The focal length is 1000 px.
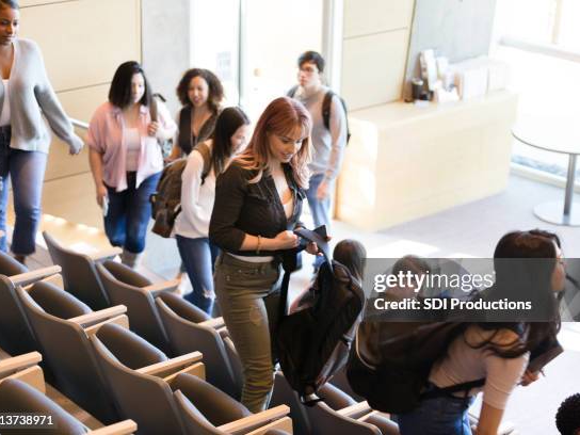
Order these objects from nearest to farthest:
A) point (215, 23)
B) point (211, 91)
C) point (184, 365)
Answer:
point (184, 365)
point (211, 91)
point (215, 23)

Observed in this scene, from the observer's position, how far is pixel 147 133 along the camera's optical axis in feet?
17.9

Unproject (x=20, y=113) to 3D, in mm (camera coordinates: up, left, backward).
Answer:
(510, 1320, -4900)

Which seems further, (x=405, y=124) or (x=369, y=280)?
(x=405, y=124)

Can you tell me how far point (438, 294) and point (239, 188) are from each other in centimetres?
86

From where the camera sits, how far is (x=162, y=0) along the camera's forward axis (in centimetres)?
662

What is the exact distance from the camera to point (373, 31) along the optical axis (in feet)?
24.8

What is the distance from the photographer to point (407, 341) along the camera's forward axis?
115 inches

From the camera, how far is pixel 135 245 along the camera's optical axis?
5613 millimetres

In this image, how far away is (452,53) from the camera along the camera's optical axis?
8.13 metres

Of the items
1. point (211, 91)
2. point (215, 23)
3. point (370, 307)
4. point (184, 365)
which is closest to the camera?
point (370, 307)

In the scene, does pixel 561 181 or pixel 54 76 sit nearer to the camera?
pixel 54 76

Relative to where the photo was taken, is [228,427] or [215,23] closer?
[228,427]

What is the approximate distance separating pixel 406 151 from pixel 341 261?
4.27m

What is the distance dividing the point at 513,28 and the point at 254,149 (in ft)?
18.2

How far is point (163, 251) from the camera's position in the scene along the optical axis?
7309 mm

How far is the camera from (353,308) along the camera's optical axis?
3.33 m

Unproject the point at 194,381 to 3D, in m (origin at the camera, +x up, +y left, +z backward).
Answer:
(-0.59, 0.34, -3.58)

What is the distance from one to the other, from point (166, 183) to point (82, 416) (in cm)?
154

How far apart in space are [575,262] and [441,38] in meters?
4.78

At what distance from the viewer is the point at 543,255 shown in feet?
8.87

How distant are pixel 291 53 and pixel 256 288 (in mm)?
4256

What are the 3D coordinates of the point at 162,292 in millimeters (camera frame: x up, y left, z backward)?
(-339, 575, -4504)
